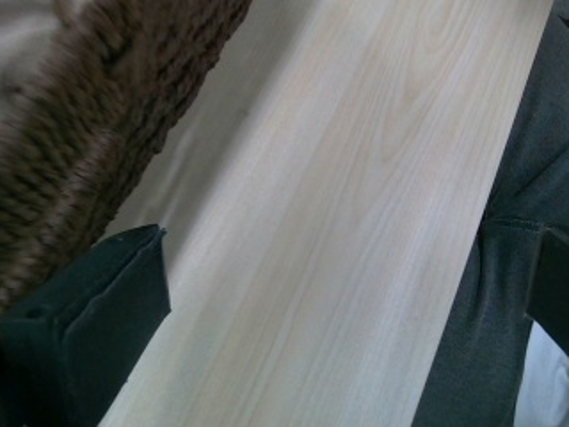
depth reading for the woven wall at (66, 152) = 9.8 cm
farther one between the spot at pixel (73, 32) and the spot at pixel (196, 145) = The spot at pixel (196, 145)
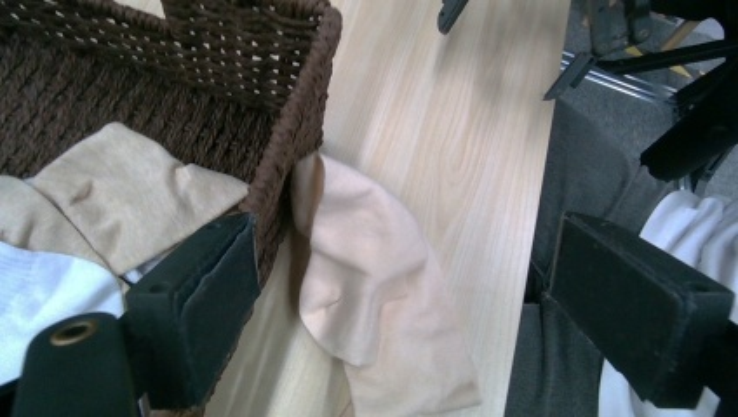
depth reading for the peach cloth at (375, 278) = 25.6 cm
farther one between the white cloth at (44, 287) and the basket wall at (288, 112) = The white cloth
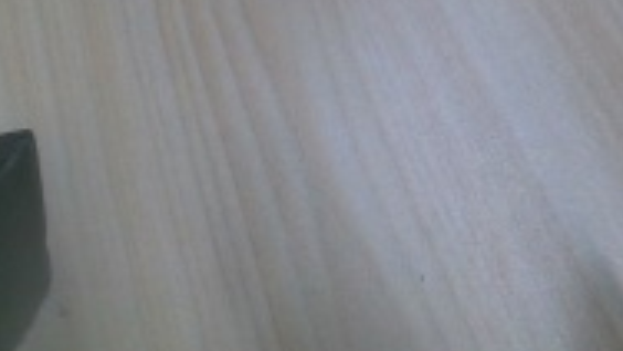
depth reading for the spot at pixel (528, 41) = 14.4 cm
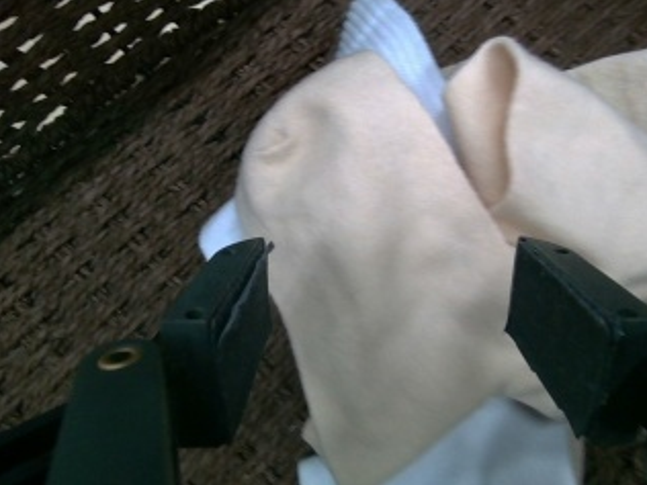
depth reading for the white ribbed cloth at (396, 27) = 14.6 cm
